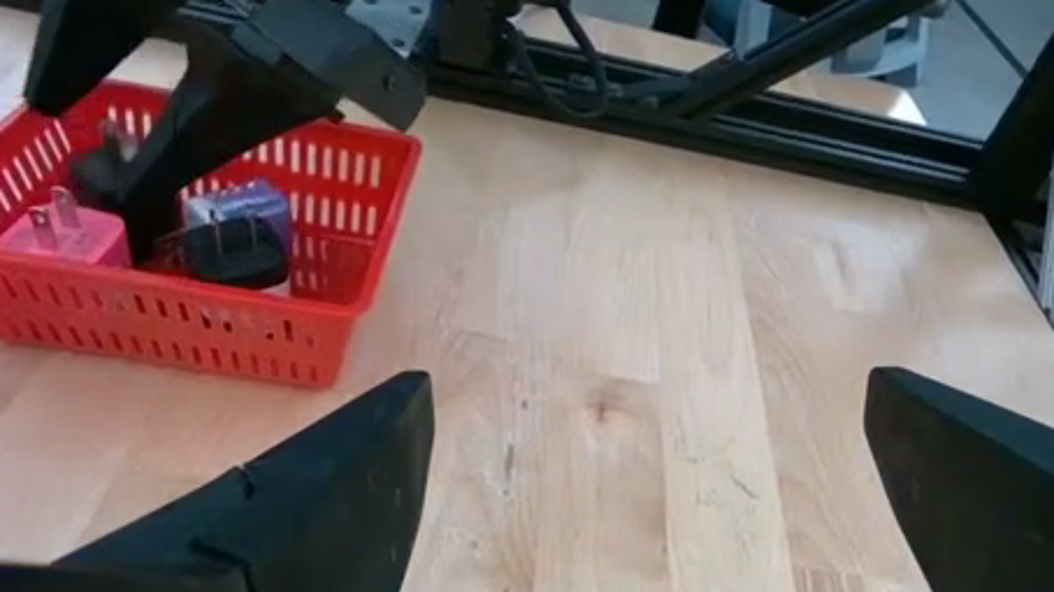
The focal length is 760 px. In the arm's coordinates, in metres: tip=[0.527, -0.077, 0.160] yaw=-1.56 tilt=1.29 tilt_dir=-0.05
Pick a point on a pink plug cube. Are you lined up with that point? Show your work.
Pink plug cube: at (56, 235)
Spot straight below the gripper: below the image
Gap right in the image ≈ -0.174 m
Gap up in the image ≈ 0.138 m
Image right, in the arm's axes = (cos(yaw), sin(yaw)) = (cos(-1.56), sin(-1.56)) = (0.011, -1.000)
Image up, in the arm's axes = (-sin(yaw), cos(yaw)) = (1.000, 0.011)
Move = gap right × image right + gap up × image up = -0.174 × (0.011, -1.000) + 0.138 × (1.000, 0.011) = (0.136, 0.176) m
New position = tip + move = (0.527, -0.077) + (0.136, 0.176) = (0.663, 0.099) m
Length of the move = √(0.136² + 0.176²) = 0.222 m
Lined up (within 0.02 m)? 0.222 ≥ 0.02, so no
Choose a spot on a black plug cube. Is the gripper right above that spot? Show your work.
Black plug cube: at (237, 235)
Spot straight below the gripper: below the image
Gap right in the image ≈ -0.119 m
Gap up in the image ≈ 0.159 m
Image right, in the arm's axes = (cos(yaw), sin(yaw)) = (cos(-1.56), sin(-1.56)) = (0.011, -1.000)
Image up, in the arm's axes = (-sin(yaw), cos(yaw)) = (1.000, 0.011)
Move = gap right × image right + gap up × image up = -0.119 × (0.011, -1.000) + 0.159 × (1.000, 0.011) = (0.158, 0.121) m
New position = tip + move = (0.527, -0.077) + (0.158, 0.121) = (0.685, 0.044) m
Length of the move = √(0.158² + 0.121²) = 0.199 m
Lined up (within 0.02 m)? 0.199 ≥ 0.02, so no
